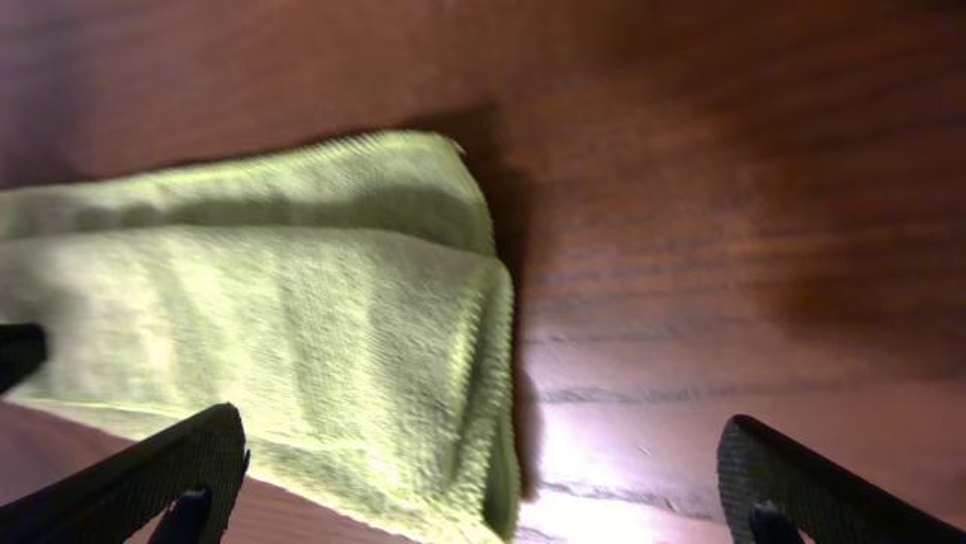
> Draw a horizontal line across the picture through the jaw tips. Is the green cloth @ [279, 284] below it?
No.
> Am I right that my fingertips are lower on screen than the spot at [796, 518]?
No.
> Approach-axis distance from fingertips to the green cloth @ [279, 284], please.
I'd say 71 mm.
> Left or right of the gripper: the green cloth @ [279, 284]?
From what I can see, left.
